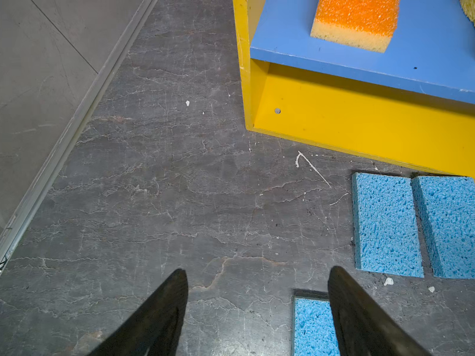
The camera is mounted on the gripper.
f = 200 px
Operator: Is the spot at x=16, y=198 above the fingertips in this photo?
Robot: Yes.
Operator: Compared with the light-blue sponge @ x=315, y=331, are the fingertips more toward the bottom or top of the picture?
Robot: The fingertips are closer to the top edge than the light-blue sponge @ x=315, y=331.
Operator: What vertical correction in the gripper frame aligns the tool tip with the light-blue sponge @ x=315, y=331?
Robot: The up/down move of the end effector in its own frame that lines it up with the light-blue sponge @ x=315, y=331 is 16.3 cm down.
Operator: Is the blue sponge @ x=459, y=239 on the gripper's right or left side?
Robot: Easy: right.
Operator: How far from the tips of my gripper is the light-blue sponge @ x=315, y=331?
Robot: The fingertips are 18.5 cm from the light-blue sponge @ x=315, y=331.
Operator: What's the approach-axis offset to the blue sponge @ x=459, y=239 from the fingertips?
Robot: 12.3 cm from the fingertips.
